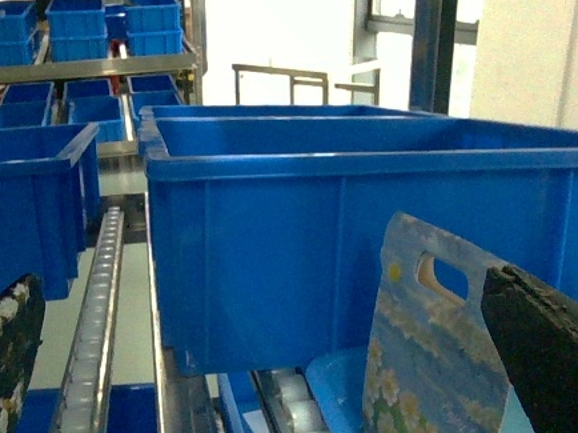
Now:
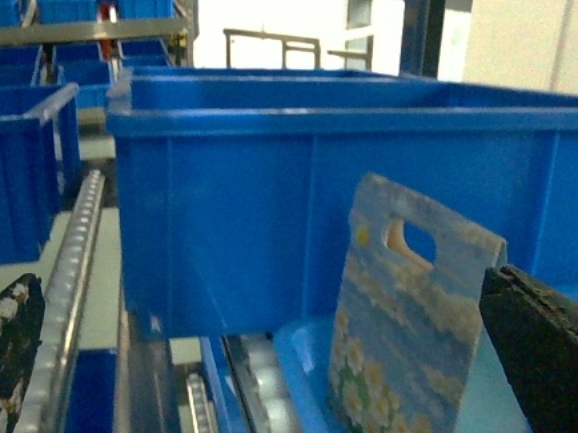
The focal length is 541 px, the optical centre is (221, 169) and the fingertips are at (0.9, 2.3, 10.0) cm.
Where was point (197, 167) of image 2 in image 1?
[231, 208]
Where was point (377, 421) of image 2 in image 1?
out of view
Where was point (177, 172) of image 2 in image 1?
[213, 214]
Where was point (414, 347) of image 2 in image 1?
[450, 378]
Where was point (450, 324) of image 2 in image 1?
[485, 356]
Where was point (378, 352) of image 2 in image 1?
[414, 384]
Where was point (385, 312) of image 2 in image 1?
[419, 345]
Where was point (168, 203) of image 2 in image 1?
[205, 244]
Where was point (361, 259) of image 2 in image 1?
[393, 294]
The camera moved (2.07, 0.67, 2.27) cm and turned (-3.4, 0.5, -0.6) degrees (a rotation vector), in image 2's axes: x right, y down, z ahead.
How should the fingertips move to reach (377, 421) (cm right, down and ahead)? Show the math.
In image 1: out of view, so can't triangulate
Depth ~ 28.8 cm
Right of the camera ~ 8.4 cm
Down from the camera ~ 13.6 cm
From the fingertips = (right, down, depth) - fingertips = (8.4, 13.6, 28.8) - (0.9, 2.3, 10.0) = (7.5, 11.3, 18.8) cm
If I closed now, would that point be between the fingertips? no
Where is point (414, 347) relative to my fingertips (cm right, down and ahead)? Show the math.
In image 1: (450, 378)
Lens distortion: small
Without the rotation = (450, 378) rotated by (3.4, -0.5, 0.6) degrees = (438, 344)
Parallax in x = 438 - 414 = 24 px
Pixels from centre = 438 - 221 = 217 px
Depth = (focal length * move right - pixels from centre * move ahead) / parallax = (541 * 2.07 - 217 * 2.27) / 24 = (1119.87 - 492.59) / 24 = 627.28 / 24 = 26.1 cm
Right of the camera = (x - centre x) * depth / focal length = (414 - 221) * 26.1 / 541 = 9.3 cm
Down from the camera = (y - centre y) * depth / focal length = (347 - 169) * 26.1 / 541 = 8.6 cm
From the fingertips = (right, down, depth) - fingertips = (9.3, 8.6, 26.1) - (0.9, 2.3, 10.0) = (8.4, 6.3, 16.1) cm
If I closed now, would that point be between the fingertips? no
